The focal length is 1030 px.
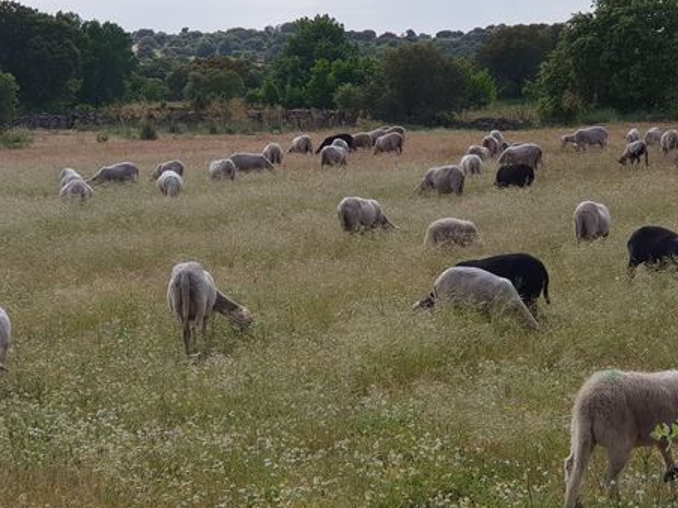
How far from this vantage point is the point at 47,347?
40.7 feet

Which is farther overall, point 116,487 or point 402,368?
point 402,368

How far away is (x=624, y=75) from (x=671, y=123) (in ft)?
13.3

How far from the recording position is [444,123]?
59.2 m

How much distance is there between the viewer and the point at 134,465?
795 centimetres

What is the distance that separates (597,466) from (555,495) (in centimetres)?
72

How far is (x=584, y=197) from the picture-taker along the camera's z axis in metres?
23.3

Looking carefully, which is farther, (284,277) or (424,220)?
(424,220)

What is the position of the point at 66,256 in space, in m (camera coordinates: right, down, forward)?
(-4.84, 0.04, 18.57)

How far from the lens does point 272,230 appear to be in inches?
802

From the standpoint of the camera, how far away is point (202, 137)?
5224 centimetres

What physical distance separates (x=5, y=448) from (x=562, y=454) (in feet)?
14.4

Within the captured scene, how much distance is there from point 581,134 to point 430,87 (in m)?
23.6

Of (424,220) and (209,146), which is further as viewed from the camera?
(209,146)

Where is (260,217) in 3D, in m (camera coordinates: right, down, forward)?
(-1.71, -0.81, 22.74)

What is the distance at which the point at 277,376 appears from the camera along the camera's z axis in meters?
10.5

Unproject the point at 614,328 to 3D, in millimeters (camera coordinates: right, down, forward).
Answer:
(3224, 872, 11898)

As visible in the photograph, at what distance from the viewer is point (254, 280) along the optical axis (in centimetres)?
1608

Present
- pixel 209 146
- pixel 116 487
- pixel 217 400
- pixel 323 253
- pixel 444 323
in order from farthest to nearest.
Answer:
pixel 209 146, pixel 323 253, pixel 444 323, pixel 217 400, pixel 116 487

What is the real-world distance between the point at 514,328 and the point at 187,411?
14.5 ft

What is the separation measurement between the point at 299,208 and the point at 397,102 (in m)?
38.2

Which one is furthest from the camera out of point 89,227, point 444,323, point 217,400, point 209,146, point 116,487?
point 209,146

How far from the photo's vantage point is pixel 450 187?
25995 mm
